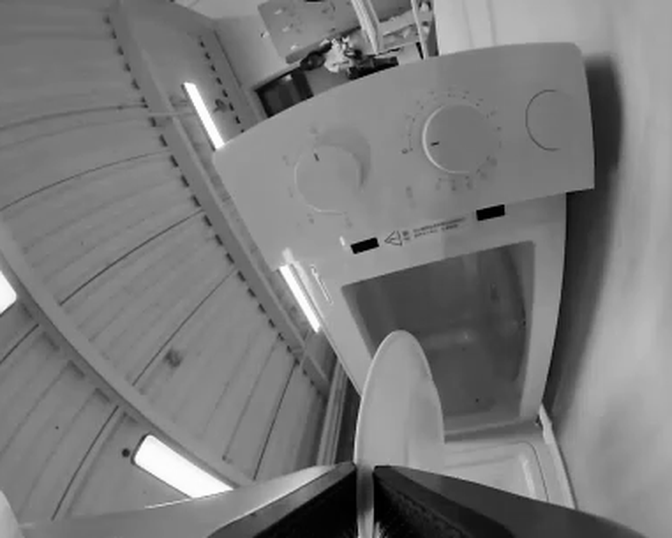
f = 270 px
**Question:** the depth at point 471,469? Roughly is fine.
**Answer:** 0.27 m

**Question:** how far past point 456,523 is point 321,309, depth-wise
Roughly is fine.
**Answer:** 0.21 m

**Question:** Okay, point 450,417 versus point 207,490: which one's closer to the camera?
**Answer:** point 450,417

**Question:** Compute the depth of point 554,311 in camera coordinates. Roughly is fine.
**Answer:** 0.23 m

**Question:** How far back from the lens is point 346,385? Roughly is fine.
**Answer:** 3.40 m

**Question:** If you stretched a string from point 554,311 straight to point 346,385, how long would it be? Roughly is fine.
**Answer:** 3.53 m

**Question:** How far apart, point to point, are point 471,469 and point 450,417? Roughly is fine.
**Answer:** 0.08 m

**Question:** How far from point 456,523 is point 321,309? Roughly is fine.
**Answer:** 0.22 m

